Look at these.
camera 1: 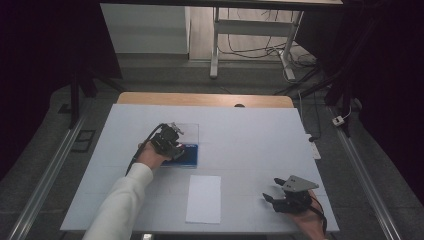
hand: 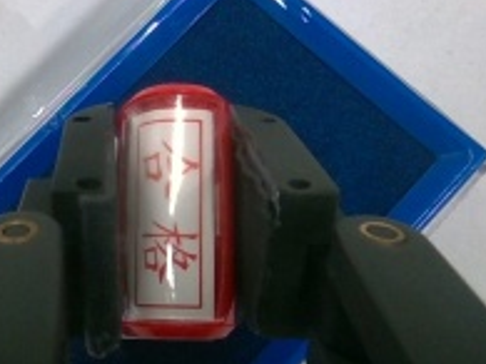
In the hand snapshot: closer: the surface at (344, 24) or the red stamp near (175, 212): the red stamp near (175, 212)
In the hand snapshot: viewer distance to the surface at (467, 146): 14 centimetres
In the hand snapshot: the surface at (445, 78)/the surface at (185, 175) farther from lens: the surface at (445, 78)
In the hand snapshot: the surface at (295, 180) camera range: 9 centimetres
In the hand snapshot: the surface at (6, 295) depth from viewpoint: 6 centimetres
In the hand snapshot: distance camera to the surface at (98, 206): 8 centimetres
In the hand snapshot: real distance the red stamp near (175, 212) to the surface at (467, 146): 8 centimetres
